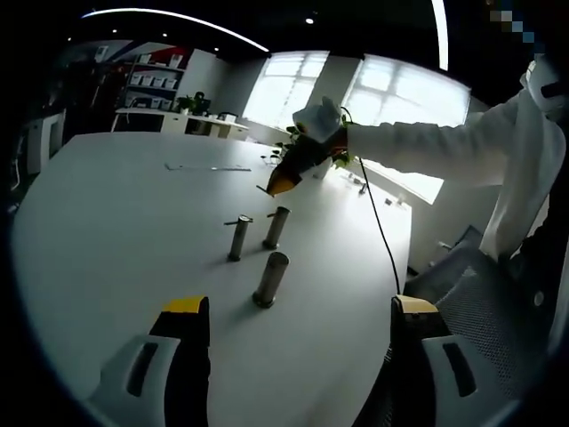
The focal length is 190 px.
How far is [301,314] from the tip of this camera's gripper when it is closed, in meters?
0.098

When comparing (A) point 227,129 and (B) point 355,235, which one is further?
(A) point 227,129

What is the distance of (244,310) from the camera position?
0.175 m

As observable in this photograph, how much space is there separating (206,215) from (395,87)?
291.6cm

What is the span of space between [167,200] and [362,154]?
36.8 centimetres

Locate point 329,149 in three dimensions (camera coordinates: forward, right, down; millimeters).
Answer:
(306, 57, -118)

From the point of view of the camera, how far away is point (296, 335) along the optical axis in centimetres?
16.9

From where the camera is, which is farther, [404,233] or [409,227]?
[409,227]

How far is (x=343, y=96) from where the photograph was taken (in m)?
2.351

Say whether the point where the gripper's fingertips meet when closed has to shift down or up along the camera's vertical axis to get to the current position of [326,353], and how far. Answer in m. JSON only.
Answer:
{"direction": "down", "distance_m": 0.083}

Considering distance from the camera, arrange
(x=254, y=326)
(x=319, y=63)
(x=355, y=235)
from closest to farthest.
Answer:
(x=254, y=326) < (x=355, y=235) < (x=319, y=63)

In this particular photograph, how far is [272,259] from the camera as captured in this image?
17.0 cm

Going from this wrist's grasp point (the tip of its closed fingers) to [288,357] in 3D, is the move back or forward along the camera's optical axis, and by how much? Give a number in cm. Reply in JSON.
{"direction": "forward", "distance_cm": 2.8}

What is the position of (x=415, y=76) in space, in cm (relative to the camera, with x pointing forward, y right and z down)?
(169.4, 169.4, -201.0)

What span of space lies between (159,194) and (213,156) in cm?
39.2

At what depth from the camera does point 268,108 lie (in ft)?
10.978

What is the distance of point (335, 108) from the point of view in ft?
0.827

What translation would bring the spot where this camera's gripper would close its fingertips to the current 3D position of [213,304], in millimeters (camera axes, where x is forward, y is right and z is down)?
(49, -88, 30)

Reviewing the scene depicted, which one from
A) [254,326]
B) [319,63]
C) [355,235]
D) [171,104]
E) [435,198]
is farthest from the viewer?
[171,104]

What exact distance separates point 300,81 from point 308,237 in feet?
11.776

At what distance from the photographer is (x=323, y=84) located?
2.491m

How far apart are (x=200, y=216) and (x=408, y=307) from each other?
306mm

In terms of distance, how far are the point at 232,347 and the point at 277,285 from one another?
0.257ft

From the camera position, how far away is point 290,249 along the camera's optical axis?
308mm

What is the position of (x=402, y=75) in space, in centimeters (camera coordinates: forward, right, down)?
(180.7, 152.5, -205.0)

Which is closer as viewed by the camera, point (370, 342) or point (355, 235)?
point (370, 342)

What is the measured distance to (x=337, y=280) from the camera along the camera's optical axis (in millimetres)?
278
